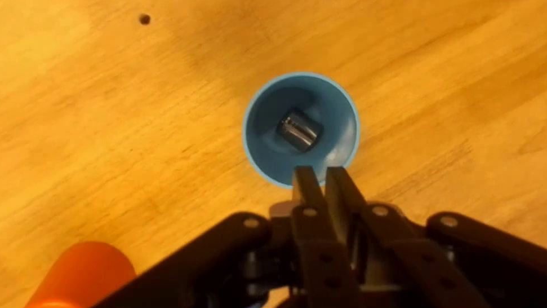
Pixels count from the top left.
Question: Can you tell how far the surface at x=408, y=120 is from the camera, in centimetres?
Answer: Somewhere near 36.0 cm.

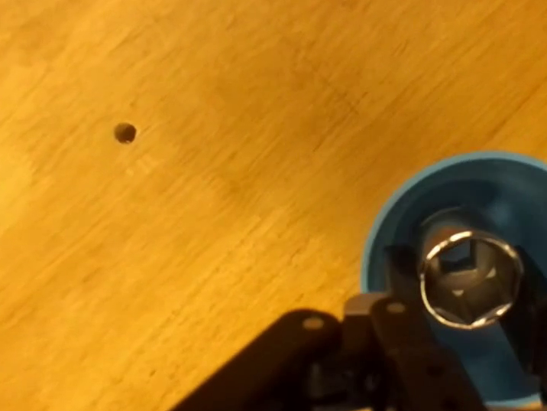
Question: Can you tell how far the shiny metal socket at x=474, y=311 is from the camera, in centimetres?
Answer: Somewhere near 15.6 cm.

